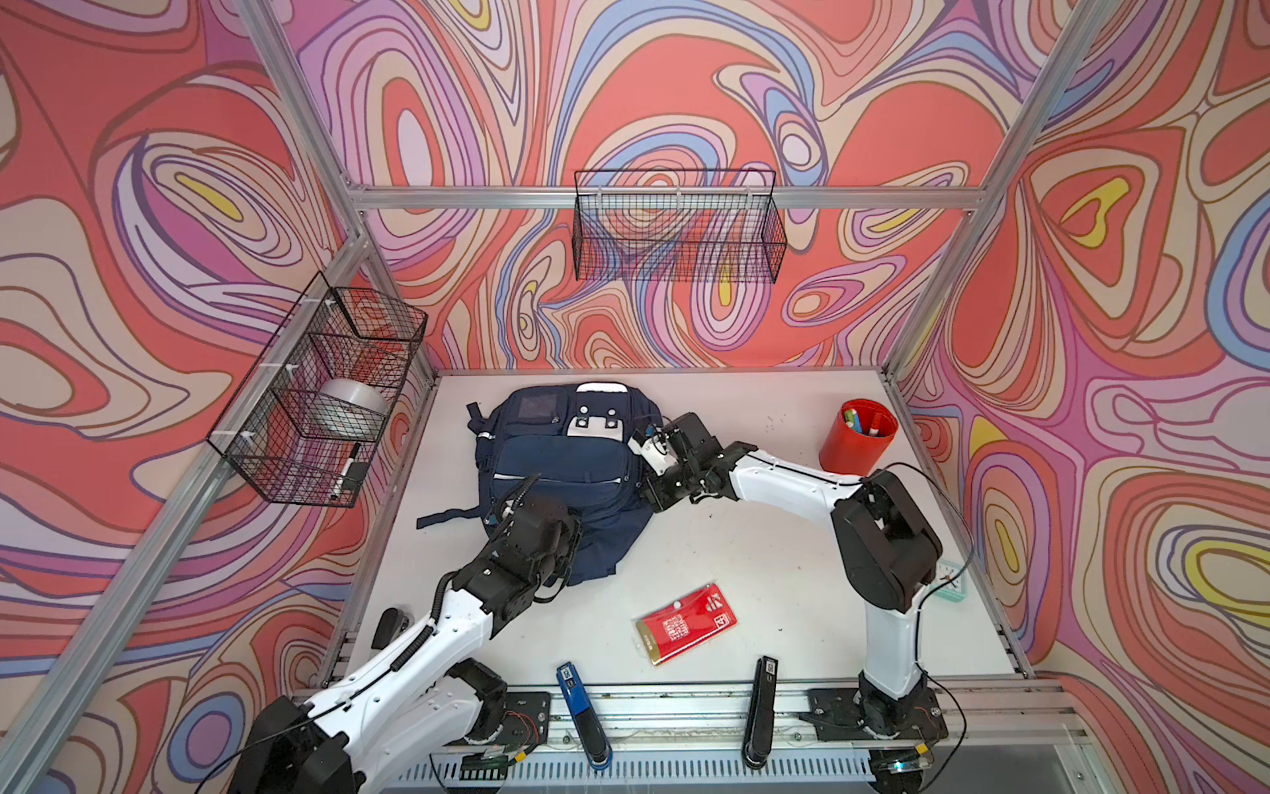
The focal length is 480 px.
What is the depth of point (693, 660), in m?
0.809
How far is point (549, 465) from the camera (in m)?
0.943
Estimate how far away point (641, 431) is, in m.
0.855
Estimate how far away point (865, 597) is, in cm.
55.1
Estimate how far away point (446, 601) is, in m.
0.544
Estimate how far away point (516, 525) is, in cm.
60.8
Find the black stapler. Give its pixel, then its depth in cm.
(765, 681), 75.0 cm
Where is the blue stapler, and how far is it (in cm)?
(567, 676), 75.2 cm
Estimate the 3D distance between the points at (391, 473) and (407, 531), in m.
0.204
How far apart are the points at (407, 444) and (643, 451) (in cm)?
62.7
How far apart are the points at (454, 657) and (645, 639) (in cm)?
37.9
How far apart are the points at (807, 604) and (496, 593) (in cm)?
57.3
